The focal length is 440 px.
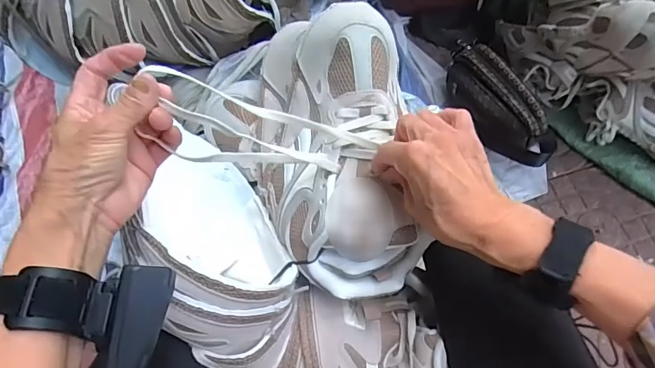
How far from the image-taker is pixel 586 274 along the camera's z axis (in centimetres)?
25.3

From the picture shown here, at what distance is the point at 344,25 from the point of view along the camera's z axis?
38.7 cm

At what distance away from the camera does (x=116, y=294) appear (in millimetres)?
274

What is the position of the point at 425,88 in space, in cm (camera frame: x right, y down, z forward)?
(20.8, -20.1, 91.9)

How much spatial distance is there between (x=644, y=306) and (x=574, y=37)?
585mm

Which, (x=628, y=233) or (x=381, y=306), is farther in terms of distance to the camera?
(x=628, y=233)

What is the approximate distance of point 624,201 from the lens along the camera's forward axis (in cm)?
78.6

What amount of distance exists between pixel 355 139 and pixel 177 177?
233 mm

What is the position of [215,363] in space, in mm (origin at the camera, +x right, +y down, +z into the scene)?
(-100, 161, 390)

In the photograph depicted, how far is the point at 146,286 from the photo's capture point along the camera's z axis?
27.8 cm

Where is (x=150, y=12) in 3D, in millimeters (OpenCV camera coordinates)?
(-192, -187, 497)

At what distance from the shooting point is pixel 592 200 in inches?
31.57

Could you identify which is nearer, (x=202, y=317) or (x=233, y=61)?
(x=202, y=317)

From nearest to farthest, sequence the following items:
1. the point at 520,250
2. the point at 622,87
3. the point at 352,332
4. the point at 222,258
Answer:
the point at 520,250
the point at 352,332
the point at 222,258
the point at 622,87

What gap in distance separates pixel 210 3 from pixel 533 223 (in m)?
0.405

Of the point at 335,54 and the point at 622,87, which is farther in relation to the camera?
the point at 622,87

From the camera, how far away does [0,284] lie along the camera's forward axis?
245mm

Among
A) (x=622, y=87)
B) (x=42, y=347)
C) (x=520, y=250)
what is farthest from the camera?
(x=622, y=87)

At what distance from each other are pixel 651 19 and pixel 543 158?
25.8cm

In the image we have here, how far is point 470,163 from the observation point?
1.015ft

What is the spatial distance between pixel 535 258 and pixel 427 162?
0.095 metres

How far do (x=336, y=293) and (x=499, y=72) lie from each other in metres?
0.563

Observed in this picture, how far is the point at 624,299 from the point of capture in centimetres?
24.2
